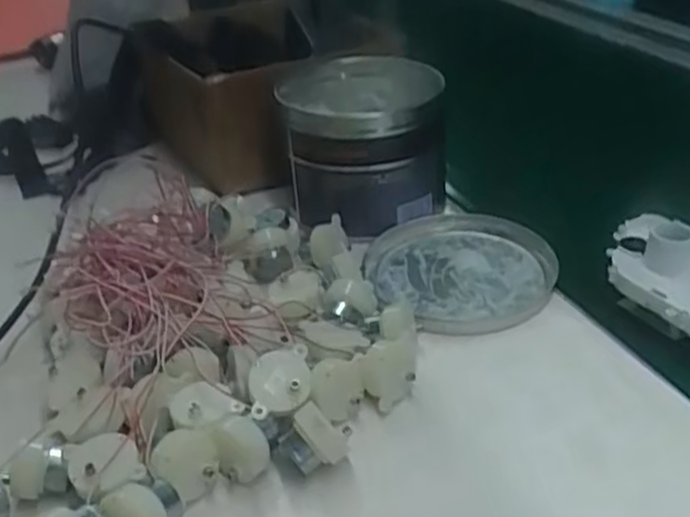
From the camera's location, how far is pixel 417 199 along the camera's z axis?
1.831ft

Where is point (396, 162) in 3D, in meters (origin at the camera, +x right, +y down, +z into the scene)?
(0.037, -0.070, 0.543)

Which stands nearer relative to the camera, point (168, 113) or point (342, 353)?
point (342, 353)

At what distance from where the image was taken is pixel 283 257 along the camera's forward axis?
52.2 centimetres

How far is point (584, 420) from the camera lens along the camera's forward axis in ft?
1.320

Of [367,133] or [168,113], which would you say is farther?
[168,113]

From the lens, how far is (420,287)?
0.516 metres

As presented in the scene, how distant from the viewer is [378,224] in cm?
55.3

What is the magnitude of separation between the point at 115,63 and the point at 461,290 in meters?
0.427

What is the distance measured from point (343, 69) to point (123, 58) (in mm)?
224

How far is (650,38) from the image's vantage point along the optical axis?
0.989 m

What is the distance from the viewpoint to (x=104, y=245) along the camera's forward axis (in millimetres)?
444

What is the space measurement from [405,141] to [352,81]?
13.0cm

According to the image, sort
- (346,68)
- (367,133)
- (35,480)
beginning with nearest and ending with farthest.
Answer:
(35,480), (367,133), (346,68)

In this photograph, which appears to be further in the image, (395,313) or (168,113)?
(168,113)

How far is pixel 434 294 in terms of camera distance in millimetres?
505

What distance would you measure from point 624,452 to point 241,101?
1.379ft

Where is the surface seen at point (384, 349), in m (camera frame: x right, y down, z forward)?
(0.022, 0.050, 0.412)

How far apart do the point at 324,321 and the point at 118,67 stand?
1.375ft

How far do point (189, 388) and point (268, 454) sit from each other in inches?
2.24

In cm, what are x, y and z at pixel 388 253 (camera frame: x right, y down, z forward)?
(3.2, -0.4, 54.8)

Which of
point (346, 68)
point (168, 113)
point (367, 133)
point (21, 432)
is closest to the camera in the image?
point (21, 432)

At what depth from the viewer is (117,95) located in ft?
2.570
